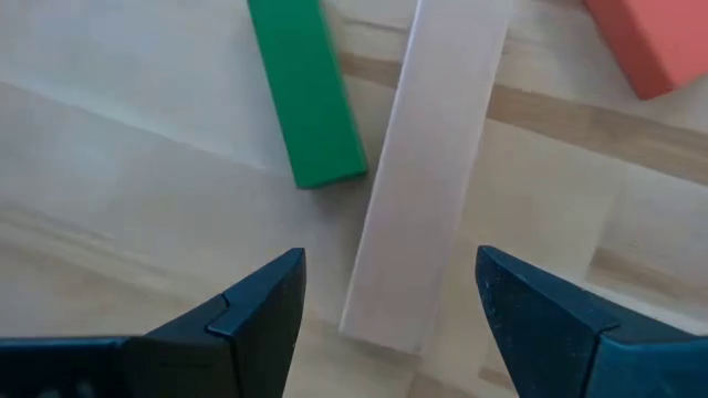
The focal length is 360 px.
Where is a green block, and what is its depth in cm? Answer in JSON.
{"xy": [318, 125], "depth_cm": 12.1}
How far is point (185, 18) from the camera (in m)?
0.14
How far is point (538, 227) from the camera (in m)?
0.13
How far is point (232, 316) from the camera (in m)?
0.07
